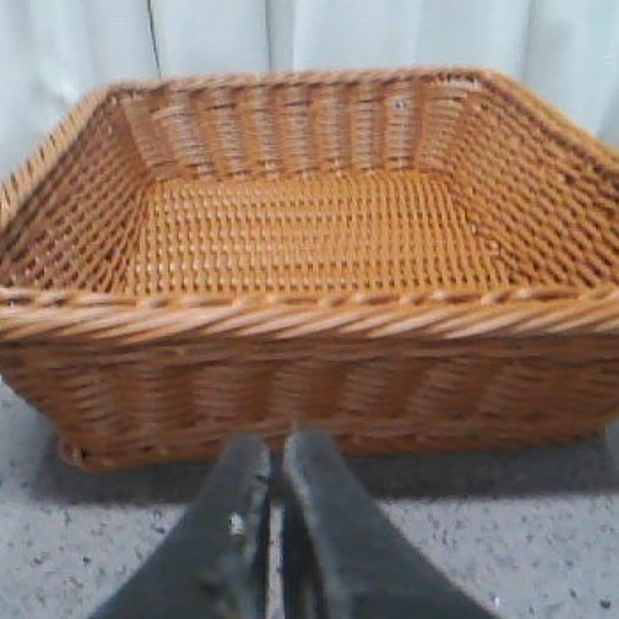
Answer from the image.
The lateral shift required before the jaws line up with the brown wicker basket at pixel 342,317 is 2.0 centimetres to the right.
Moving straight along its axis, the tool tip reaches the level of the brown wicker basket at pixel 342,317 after 10.6 centimetres.
